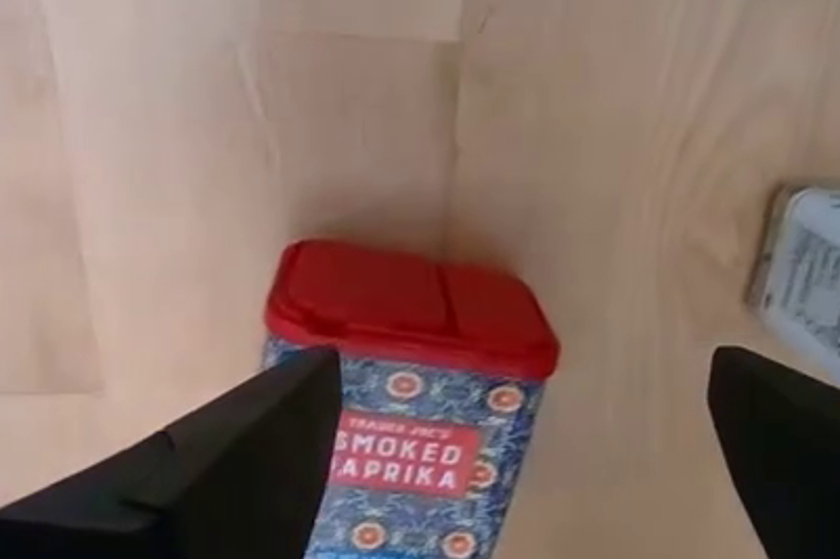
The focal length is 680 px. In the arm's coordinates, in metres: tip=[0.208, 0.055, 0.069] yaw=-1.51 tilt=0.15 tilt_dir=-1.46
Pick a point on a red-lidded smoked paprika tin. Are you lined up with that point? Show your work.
Red-lidded smoked paprika tin: pixel (434, 325)
Going straight down, the gripper lands at: (459, 237)
Offset right in the image: about -0.011 m
Offset up in the image: about -0.006 m
Image right, in the arm's axes = (cos(yaw), sin(yaw)) = (cos(-1.51), sin(-1.51)) = (0.061, -0.998)
Image up, in the arm's axes = (-sin(yaw), cos(yaw)) = (0.998, 0.061)
Move = offset right * image right + offset up * image up = -0.011 * (0.061, -0.998) + (-0.006) * (0.998, 0.061) = (-0.007, 0.011) m
New position = tip + move = (0.208, 0.055) + (-0.007, 0.011) = (0.201, 0.066) m
Distance to move = sqrt((-0.007)^2 + 0.011^2) = 0.013 m
Lined up (within 0.02 m)? 0.013 < 0.02, so yes
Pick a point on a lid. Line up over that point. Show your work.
Lid: pixel (388, 304)
Going straight down, the gripper lands at: (459, 237)
Offset right in the image: about -0.021 m
Offset up in the image: about -0.005 m
Image right, in the arm's axes = (cos(yaw), sin(yaw)) = (cos(-1.51), sin(-1.51)) = (0.061, -0.998)
Image up, in the arm's axes = (-sin(yaw), cos(yaw)) = (0.998, 0.061)
Move = offset right * image right + offset up * image up = -0.021 * (0.061, -0.998) + (-0.005) * (0.998, 0.061) = (-0.006, 0.021) m
New position = tip + move = (0.208, 0.055) + (-0.006, 0.021) = (0.202, 0.076) m
Distance to move = sqrt((-0.006)^2 + 0.021^2) = 0.022 m
Already lined up (within 0.02 m)? 0.022 >= 0.02, so no
